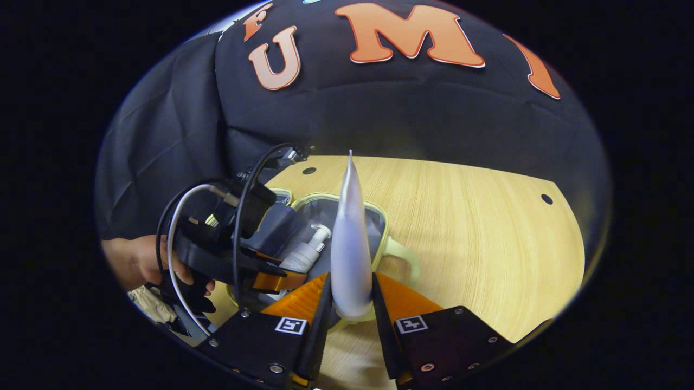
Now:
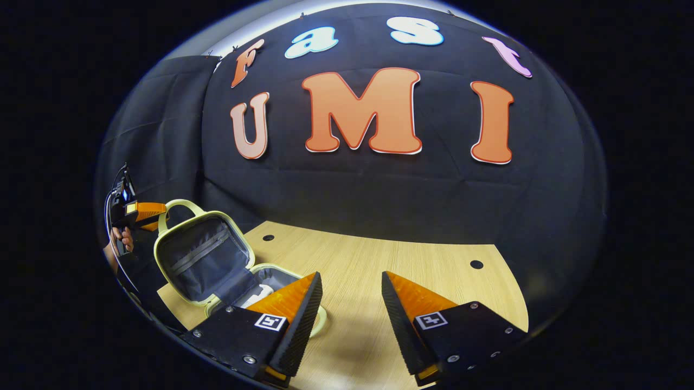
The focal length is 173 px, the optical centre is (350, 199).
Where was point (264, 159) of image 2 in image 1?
[297, 84]
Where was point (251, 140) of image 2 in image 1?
[279, 69]
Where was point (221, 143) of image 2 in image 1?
[240, 88]
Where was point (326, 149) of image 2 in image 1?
[376, 58]
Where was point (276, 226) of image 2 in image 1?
[316, 158]
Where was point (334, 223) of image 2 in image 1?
[391, 146]
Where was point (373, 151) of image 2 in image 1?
[434, 60]
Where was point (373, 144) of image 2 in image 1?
[433, 54]
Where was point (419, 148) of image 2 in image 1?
[483, 63]
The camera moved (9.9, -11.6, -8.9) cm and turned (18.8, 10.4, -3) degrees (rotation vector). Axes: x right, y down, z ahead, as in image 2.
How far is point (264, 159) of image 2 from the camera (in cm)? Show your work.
Match in image 1: (297, 84)
Lens distortion: too large to triangulate
Depth by eye ≈ 62.3 cm
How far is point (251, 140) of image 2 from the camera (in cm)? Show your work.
Match in image 1: (279, 69)
Lens distortion: too large to triangulate
Depth by eye ≈ 61.1 cm
